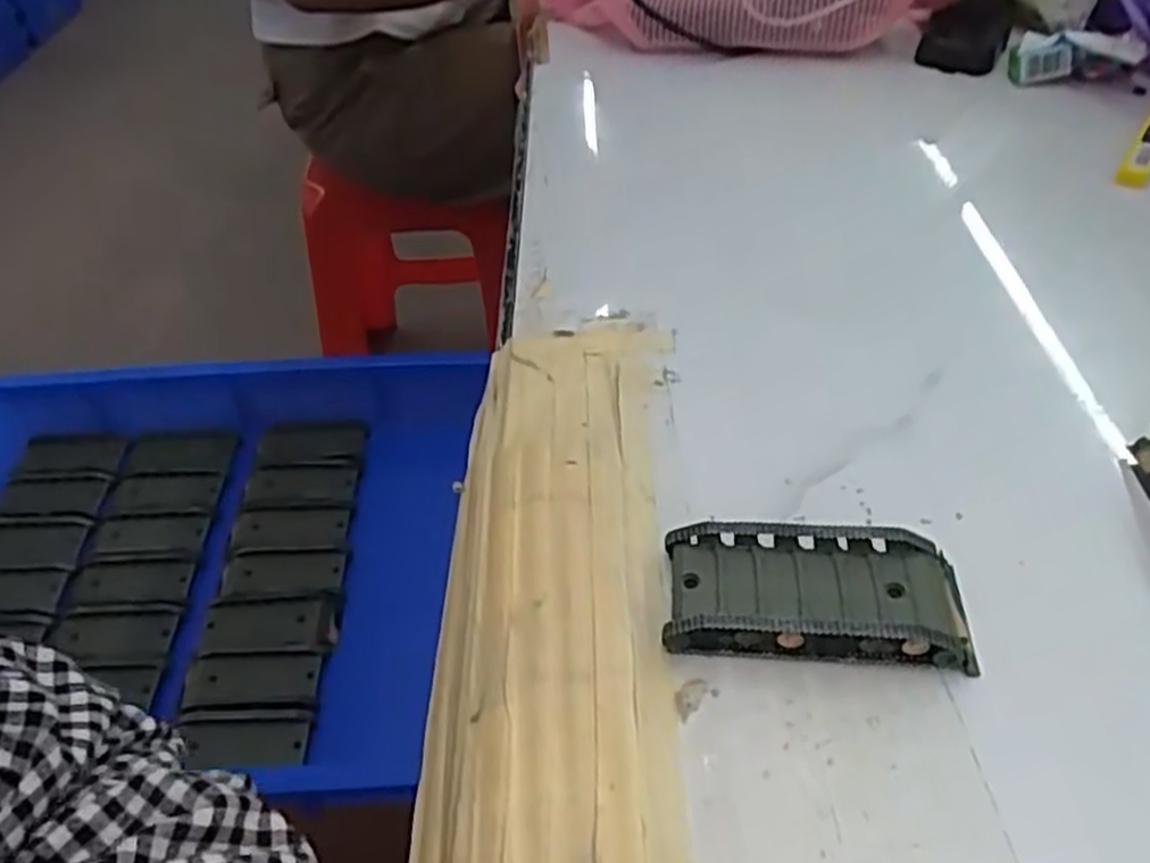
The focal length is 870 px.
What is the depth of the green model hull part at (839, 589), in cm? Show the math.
Opposite edges: (672, 583), (964, 607)
Physical size ≈ 9.7 cm
Size in the image = √((964 - 672)² + (607 - 583)²) = 293 px
Distance = focal length · physical size / size in the image = 870 · 9.7 / 293 = 28.8 cm
